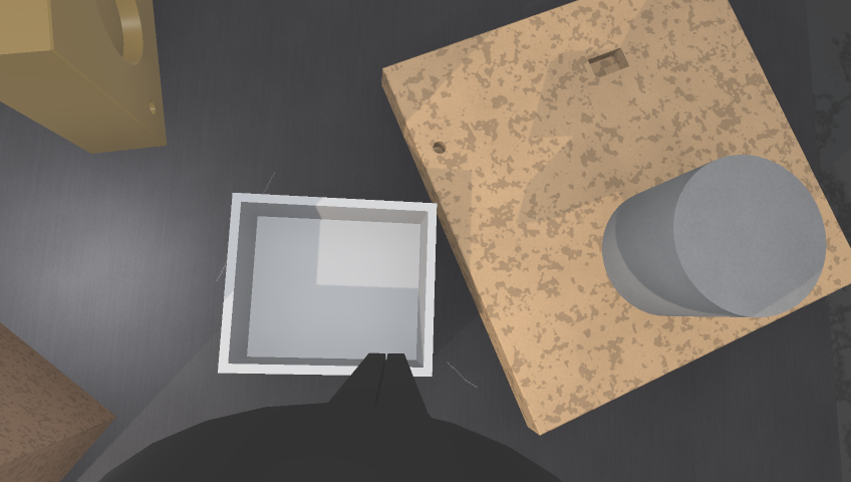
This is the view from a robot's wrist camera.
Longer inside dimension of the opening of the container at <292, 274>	6.1 cm
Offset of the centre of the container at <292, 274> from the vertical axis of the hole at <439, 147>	6.3 cm
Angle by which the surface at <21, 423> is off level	90 degrees
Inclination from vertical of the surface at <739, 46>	90 degrees
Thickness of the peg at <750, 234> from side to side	4.8 cm
